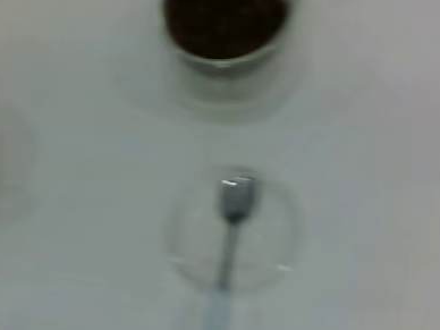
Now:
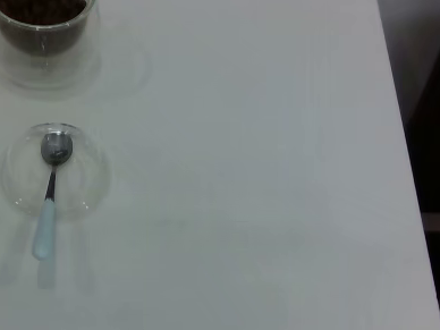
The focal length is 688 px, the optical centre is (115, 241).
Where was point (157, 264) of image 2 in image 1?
out of view
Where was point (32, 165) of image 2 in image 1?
[205, 218]
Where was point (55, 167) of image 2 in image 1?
[232, 226]
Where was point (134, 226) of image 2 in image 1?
[327, 313]
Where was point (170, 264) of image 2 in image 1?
out of view
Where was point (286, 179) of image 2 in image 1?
out of view
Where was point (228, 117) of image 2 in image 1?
out of view
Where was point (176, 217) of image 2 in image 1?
[384, 303]
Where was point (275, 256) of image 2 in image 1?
out of view
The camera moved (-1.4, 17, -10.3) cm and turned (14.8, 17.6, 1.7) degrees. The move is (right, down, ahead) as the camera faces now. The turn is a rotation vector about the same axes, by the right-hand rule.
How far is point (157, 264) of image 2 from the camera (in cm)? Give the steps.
Same point in image 1: out of view, so can't triangulate
Depth by eye ≈ 52.3 cm
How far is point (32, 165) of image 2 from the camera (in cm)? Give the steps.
Same point in image 1: (205, 218)
Lens distortion: small
With the camera's turn undone = (205, 218) rotated by (-14.8, -17.6, -1.7) degrees = (-8, 401)
Disparity in y = 401 - 165 = 236 px
Pixels from centre = 401 - 241 = 160 px
Depth = (focal length × move down - pixels from centre × move ahead) / disparity = (688 × 17 - 160 × (-10.3)) / 236 = (11696 - (-1648)) / 236 = 13344 / 236 = 56.5 cm
